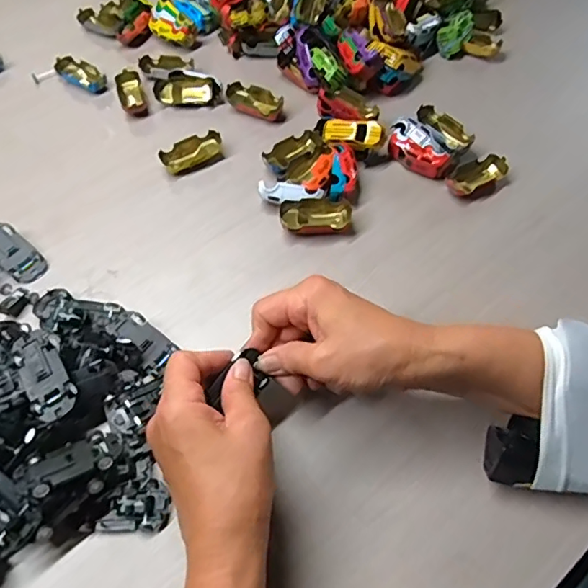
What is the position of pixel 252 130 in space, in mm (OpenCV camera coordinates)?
(-45, -178, 548)

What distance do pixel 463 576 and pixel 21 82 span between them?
652 mm

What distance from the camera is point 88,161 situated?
53.6cm

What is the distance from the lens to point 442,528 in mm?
350

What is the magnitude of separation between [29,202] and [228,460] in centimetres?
36.0

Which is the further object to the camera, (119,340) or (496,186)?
(496,186)

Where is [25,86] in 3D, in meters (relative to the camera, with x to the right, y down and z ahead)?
(-0.311, -0.242, 0.586)

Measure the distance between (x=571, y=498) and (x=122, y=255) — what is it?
1.302 ft

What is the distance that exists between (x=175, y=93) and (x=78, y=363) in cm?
33.7

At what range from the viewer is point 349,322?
32.4cm

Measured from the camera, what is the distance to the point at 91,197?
0.512m

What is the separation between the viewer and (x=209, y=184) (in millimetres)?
513

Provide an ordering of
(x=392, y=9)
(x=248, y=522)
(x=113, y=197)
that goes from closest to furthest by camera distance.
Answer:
(x=248, y=522)
(x=113, y=197)
(x=392, y=9)

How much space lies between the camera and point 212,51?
61.8 cm

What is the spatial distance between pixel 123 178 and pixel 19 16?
13.85 inches

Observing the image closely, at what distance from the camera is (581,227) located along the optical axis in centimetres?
49.7

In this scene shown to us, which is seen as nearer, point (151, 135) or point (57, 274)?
point (57, 274)

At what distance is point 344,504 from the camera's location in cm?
35.8

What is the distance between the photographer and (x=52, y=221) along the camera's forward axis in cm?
49.6

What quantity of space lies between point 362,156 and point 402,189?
5.4 cm

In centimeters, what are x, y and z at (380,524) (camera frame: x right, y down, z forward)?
(5.7, 14.9, 35.1)

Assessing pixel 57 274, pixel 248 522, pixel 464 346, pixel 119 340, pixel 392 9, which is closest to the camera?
pixel 248 522
